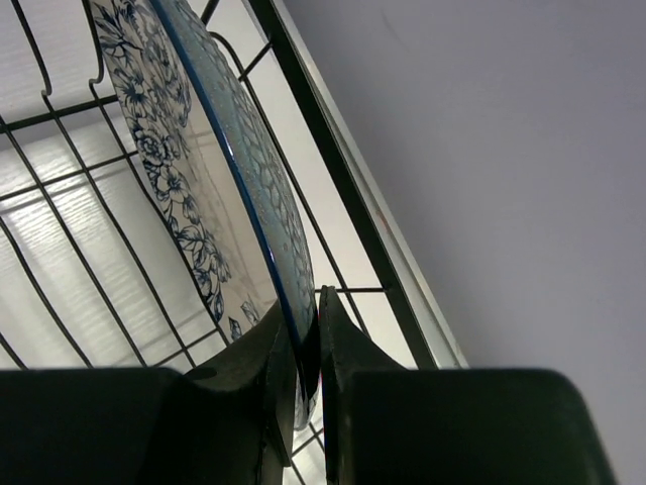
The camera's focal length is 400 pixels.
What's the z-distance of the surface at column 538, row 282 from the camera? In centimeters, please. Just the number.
34.4
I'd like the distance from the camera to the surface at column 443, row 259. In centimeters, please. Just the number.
41.1
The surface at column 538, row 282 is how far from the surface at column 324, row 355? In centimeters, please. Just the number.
31.7
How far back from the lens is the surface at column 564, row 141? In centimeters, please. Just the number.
26.5
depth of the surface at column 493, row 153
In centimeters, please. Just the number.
30.8
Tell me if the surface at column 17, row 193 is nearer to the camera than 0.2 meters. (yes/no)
no
